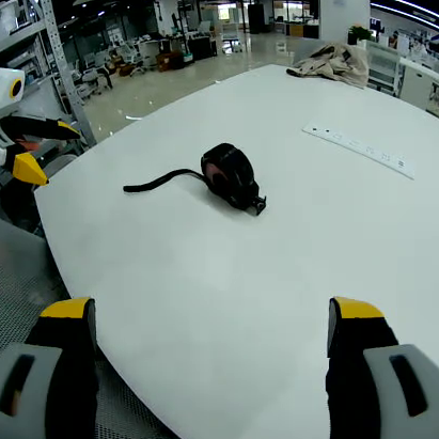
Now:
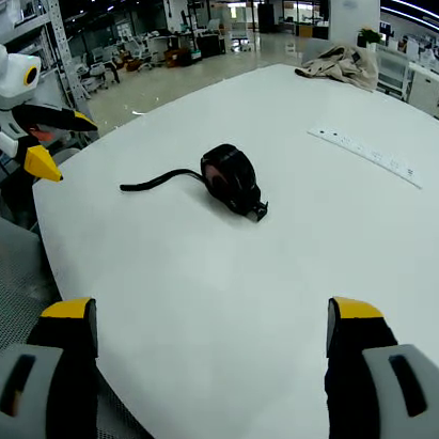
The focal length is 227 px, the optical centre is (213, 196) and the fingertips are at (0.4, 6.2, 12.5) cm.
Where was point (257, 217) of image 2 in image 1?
[257, 211]
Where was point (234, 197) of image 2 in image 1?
[234, 193]
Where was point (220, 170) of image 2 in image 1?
[220, 168]
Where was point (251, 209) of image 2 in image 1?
[250, 204]
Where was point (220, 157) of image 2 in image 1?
[220, 156]
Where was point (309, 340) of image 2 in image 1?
[310, 338]
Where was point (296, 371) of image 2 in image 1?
[297, 370]
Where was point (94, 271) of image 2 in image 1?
[96, 272]
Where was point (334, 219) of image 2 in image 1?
[331, 212]
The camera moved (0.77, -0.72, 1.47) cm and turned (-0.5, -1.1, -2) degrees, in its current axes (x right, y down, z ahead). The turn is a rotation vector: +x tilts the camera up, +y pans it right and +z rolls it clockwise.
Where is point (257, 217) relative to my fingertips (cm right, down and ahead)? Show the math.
Same point in image 1: (257, 211)
Lens distortion: small
Corrected for the turn = (257, 211) rotated by (0.5, 1.1, 2) degrees = (261, 211)
Disparity in y = 211 - 217 = -6 px, too small to triangulate
Depth ≈ 31.6 cm
Right of the camera ≈ 6.3 cm
Down from the camera ≈ 3.0 cm
From the fingertips = (right, down, depth) - fingertips = (6.3, 3.0, 31.6) - (0.4, 6.2, 12.5) = (5.9, -3.2, 19.1) cm
Between the fingers? no
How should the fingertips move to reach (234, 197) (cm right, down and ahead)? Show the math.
Same point in image 1: (234, 193)
Lens distortion: small
Corrected for the turn = (234, 193) rotated by (0.5, 1.1, 2) degrees = (239, 192)
Disparity in x = 239 - 234 = 5 px, too small to triangulate
Depth ≈ 30.9 cm
Right of the camera = (x - centre x) * depth / focal length = (234 - 213) * 30.9 / 227 = 2.9 cm
Down from the camera = (y - centre y) * depth / focal length = (197 - 196) * 30.9 / 227 = 0.1 cm
From the fingertips = (right, down, depth) - fingertips = (2.9, 0.1, 30.9) - (0.4, 6.2, 12.5) = (2.5, -6.1, 18.4) cm
Between the fingers? no
